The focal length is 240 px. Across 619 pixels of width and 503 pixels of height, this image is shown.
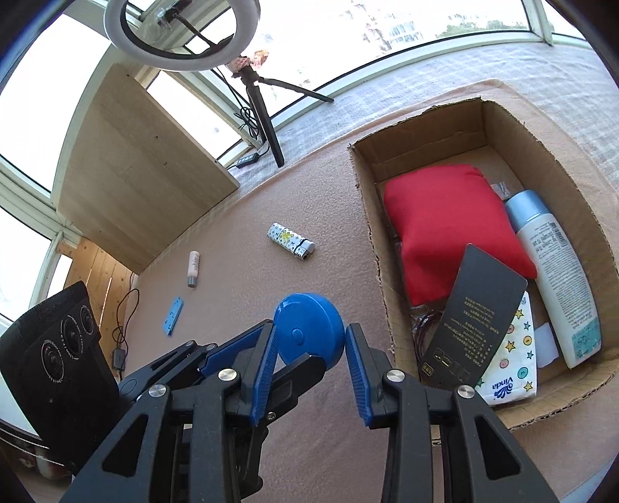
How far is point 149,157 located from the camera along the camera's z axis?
1.210 ft

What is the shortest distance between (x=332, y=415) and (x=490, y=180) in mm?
270

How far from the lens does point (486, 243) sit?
126 millimetres

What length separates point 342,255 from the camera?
0.818 feet

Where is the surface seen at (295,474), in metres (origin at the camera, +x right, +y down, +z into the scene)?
(-0.015, 0.205, 0.175)

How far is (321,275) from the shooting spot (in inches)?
10.02

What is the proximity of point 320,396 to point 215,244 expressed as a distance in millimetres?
321

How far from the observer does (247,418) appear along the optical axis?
63 mm

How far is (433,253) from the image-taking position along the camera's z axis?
0.143 meters

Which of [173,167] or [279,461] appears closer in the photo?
[279,461]

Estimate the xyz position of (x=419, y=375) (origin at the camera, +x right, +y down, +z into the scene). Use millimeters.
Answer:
(82, 80, 156)

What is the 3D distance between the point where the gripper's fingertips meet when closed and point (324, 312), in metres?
0.017

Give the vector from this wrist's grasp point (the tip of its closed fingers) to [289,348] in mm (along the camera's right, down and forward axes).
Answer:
(-13, 8, 1)

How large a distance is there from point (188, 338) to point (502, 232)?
0.430 metres

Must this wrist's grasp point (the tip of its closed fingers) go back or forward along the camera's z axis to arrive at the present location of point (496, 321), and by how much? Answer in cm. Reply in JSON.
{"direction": "back", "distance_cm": 2.2}

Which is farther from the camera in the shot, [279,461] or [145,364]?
[145,364]

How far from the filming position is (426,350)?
15.2cm

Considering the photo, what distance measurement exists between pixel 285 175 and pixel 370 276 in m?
0.237

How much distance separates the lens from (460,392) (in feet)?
0.212

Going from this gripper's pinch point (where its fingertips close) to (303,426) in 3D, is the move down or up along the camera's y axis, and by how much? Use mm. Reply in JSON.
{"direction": "down", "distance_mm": 114}

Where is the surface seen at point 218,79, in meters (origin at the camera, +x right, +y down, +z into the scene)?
(-0.185, -0.384, 0.343)

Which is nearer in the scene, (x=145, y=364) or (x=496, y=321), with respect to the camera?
(x=496, y=321)

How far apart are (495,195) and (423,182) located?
6.4cm

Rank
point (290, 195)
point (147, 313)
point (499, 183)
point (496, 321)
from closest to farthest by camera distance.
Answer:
point (496, 321)
point (499, 183)
point (290, 195)
point (147, 313)

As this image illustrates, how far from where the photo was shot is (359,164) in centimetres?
20.7

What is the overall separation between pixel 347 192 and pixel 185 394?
0.876 ft

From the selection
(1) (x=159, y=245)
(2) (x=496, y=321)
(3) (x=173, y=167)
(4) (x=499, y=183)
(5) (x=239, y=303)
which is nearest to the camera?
(2) (x=496, y=321)
